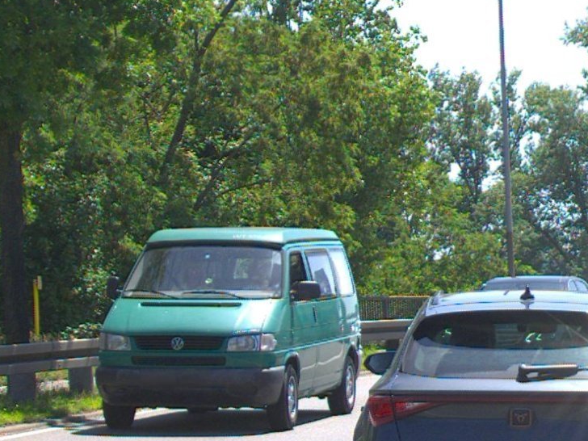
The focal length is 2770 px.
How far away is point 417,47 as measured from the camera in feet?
173

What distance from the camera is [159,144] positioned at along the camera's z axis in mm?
43922

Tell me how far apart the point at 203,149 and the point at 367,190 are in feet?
17.3

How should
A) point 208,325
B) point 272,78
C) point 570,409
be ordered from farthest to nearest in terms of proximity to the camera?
point 272,78, point 208,325, point 570,409

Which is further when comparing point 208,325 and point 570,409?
point 208,325

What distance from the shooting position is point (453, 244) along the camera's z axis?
2426 inches

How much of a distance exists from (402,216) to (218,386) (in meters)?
27.3

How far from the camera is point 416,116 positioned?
169ft

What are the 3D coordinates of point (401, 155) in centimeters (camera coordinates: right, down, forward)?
(202, -121, 5187)

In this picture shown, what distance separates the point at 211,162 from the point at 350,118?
2618mm

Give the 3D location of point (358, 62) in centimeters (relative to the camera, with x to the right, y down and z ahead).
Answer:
(107, -262, 4638)

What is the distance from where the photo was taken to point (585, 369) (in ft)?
41.5

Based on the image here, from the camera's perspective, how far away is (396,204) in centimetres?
5204

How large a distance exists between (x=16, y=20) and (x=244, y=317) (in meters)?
5.03

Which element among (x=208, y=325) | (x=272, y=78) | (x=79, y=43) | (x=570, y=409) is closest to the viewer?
(x=570, y=409)

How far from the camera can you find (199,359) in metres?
26.6

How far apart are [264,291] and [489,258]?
3409 centimetres

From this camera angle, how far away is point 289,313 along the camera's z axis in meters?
26.7

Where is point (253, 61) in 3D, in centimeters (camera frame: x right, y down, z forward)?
(-68, -266, 4696)

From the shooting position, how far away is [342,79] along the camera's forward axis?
4575 cm

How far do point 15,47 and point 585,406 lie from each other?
18757mm

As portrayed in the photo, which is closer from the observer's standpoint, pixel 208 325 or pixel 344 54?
pixel 208 325

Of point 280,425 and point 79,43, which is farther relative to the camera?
point 79,43
